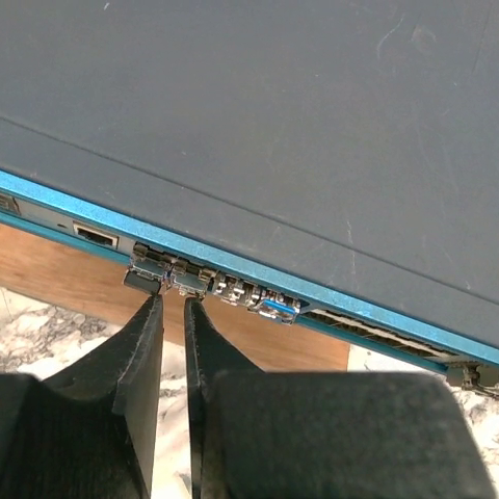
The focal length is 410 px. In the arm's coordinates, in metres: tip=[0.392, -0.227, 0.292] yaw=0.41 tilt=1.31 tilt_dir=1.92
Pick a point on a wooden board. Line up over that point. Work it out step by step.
Wooden board: at (47, 270)
Going straight down, the gripper lands at: (174, 306)
Gap right in the image: about -0.086 m
Gap up in the image: about 0.110 m
Image right, in the arm's axes = (cos(yaw), sin(yaw)) = (cos(0.41), sin(0.41)) = (0.917, 0.399)
Image up, in the arm's axes = (-sin(yaw), cos(yaw)) = (-0.399, 0.917)
Move = gap right * image right + gap up * image up = -0.086 * (0.917, 0.399) + 0.110 * (-0.399, 0.917) = (-0.123, 0.067) m
Target = tip + move = (0.392, -0.227) + (-0.123, 0.067) = (0.269, -0.160) m
Length of the move = sqrt((-0.123)^2 + 0.067^2) = 0.140 m
Lined up before the move (within 0.02 m)? 0.140 >= 0.02, so no
